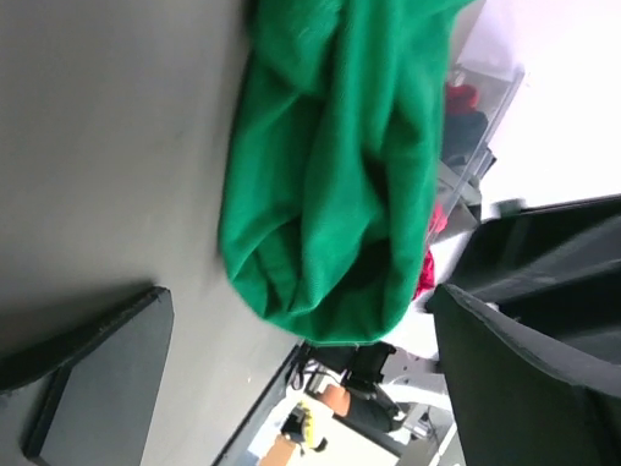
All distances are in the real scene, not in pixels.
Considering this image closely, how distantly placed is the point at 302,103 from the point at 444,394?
568 millimetres

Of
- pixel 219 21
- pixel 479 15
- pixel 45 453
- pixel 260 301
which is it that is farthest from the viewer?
pixel 479 15

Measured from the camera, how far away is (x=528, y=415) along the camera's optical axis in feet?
0.285

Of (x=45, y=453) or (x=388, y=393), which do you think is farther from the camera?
(x=388, y=393)

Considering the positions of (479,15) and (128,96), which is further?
(479,15)

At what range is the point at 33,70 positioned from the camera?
0.069m

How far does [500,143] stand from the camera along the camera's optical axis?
853 millimetres

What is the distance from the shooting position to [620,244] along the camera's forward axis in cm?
18.9

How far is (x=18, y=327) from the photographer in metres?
0.094

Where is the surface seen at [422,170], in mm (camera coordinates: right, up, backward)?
(34, 19, -146)

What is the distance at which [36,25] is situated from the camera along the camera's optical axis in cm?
6.5

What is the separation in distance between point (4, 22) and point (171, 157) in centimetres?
5.6

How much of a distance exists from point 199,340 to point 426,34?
0.521 ft

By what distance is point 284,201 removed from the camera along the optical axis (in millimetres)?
164

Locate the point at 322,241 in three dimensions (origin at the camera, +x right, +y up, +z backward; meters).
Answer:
(0.004, -0.003, -0.160)

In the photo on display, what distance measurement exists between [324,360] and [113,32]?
2.322 feet

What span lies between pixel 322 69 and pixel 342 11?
0.051ft

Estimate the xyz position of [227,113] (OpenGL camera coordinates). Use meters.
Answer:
(-0.023, 0.033, -0.131)

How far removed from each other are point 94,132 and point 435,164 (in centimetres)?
10.7

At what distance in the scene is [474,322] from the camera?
113 millimetres

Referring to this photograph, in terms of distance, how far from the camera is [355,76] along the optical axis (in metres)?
0.122

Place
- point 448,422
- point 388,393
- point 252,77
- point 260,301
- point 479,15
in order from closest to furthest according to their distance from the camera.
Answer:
1. point 252,77
2. point 260,301
3. point 388,393
4. point 479,15
5. point 448,422

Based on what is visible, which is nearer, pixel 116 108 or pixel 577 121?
pixel 116 108
